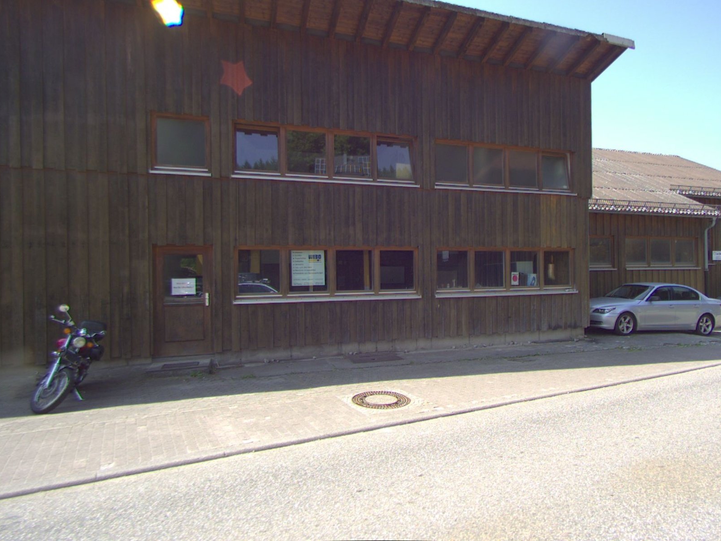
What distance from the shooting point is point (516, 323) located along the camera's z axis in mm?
10743

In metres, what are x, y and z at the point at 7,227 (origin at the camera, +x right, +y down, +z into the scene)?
(-5.94, -0.70, 7.83)

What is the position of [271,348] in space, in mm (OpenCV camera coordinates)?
(-1816, 1531, 9187)

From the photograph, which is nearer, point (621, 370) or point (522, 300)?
point (621, 370)

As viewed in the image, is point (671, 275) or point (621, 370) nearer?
point (621, 370)

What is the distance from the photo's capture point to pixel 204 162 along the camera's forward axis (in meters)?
8.80

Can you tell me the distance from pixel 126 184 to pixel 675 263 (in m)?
17.3

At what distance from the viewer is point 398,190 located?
388 inches

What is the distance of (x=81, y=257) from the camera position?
8154mm

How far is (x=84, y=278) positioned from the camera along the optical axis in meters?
8.21

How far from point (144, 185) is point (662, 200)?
54.1ft

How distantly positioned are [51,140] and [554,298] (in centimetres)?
1114

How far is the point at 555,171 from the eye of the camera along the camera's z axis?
38.4 feet

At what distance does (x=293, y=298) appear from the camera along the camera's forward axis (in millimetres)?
9179

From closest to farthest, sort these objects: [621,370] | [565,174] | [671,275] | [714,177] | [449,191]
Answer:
[621,370] → [449,191] → [565,174] → [671,275] → [714,177]

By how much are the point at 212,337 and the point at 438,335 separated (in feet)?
16.1

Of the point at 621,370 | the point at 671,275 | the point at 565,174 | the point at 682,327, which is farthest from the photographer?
the point at 671,275

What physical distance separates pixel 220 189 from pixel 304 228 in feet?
5.82

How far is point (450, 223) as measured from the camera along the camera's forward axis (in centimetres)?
1024

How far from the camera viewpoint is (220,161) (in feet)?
28.8

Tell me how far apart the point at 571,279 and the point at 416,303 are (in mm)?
4403

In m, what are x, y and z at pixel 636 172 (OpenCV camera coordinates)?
(12.42, -4.23, 19.40)
